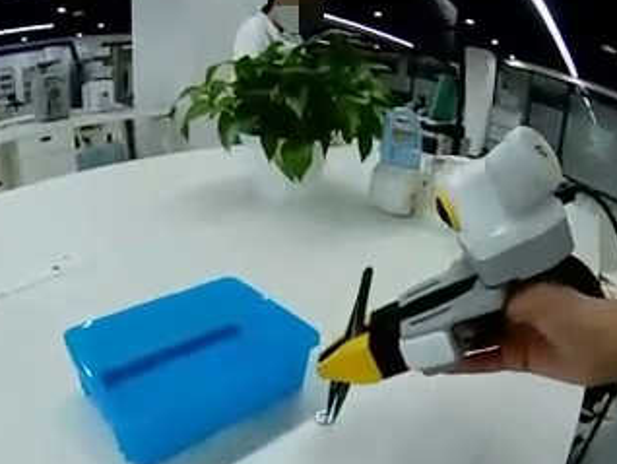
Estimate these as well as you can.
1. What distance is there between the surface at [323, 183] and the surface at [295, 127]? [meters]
0.287 meters.
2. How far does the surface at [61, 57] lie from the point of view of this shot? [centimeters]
448.9 centimeters.
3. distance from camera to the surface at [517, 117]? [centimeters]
548.0 centimeters.
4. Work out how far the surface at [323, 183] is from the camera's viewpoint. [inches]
37.7 inches.
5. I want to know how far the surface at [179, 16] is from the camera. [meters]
2.684 meters.
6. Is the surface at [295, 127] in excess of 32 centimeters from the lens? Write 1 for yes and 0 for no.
1
